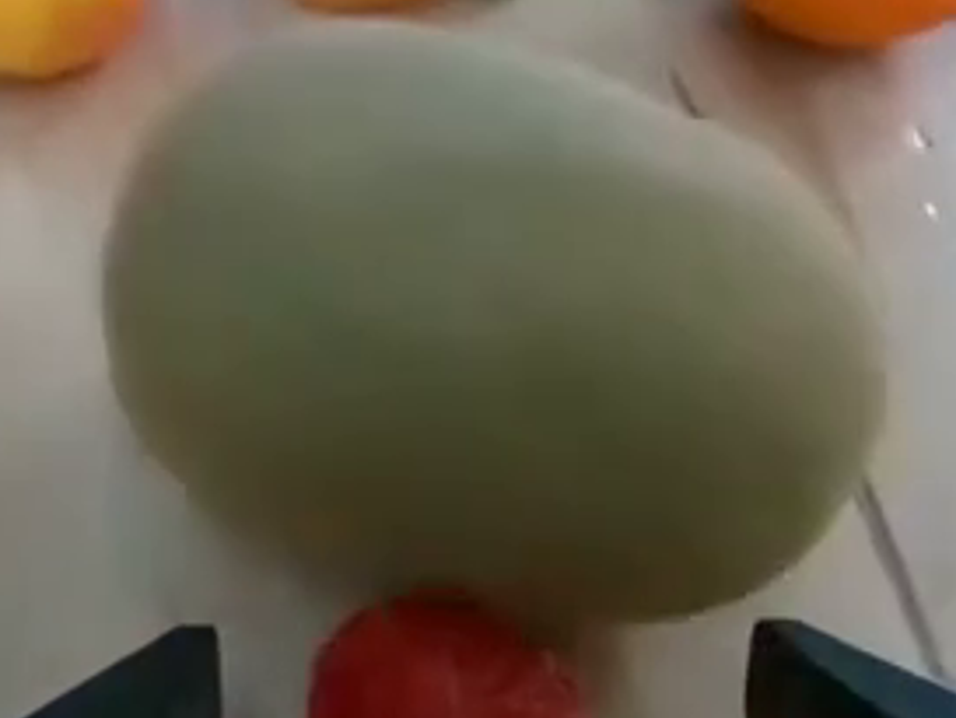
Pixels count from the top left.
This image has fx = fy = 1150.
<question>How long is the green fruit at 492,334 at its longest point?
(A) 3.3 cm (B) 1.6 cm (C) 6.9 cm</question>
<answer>(C) 6.9 cm</answer>
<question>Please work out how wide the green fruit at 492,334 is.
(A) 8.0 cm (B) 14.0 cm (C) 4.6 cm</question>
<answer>(C) 4.6 cm</answer>
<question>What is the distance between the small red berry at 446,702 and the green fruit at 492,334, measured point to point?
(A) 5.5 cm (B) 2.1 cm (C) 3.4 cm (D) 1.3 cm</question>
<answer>(C) 3.4 cm</answer>
